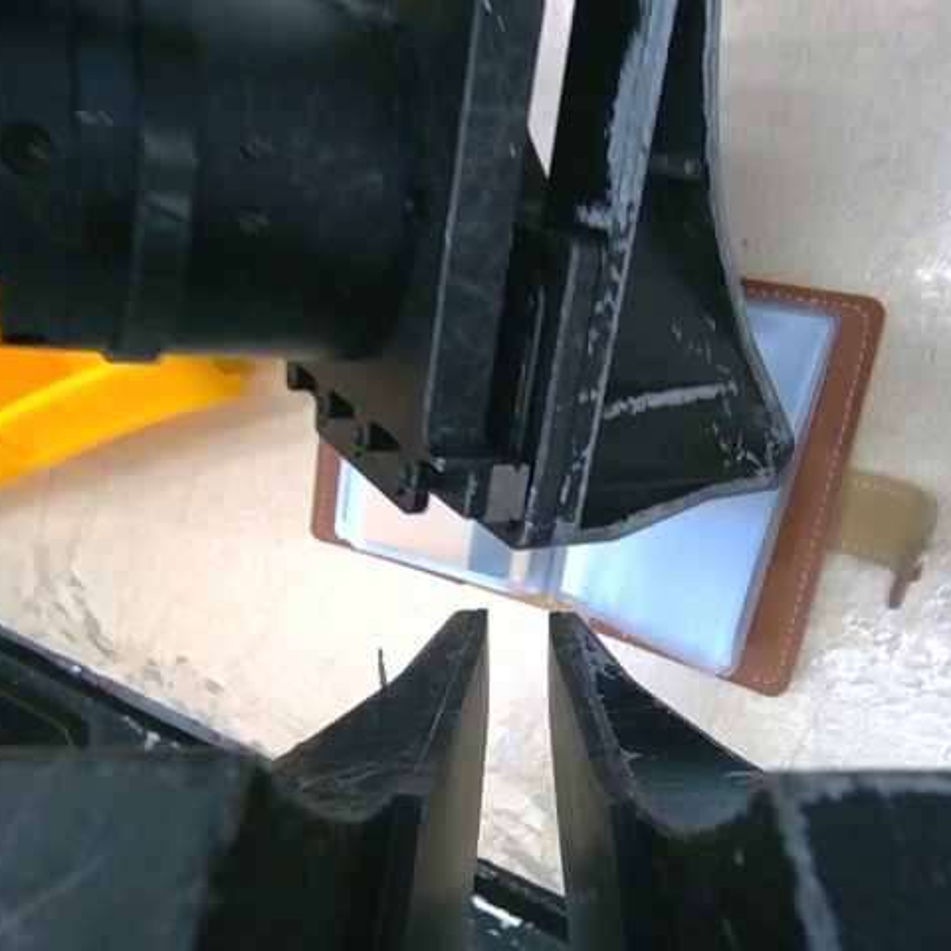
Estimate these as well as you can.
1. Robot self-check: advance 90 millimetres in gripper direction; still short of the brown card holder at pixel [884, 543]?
No.
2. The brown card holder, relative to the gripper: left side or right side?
Right.
